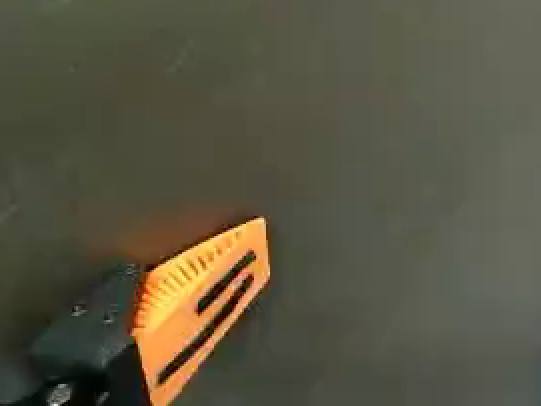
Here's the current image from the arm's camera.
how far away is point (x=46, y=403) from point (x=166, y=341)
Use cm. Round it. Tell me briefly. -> Best guess: 3 centimetres.
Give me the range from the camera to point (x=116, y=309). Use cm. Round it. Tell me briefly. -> Maybe 15 centimetres.
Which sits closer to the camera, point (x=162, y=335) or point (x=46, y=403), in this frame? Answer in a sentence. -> Point (x=46, y=403) is closest.
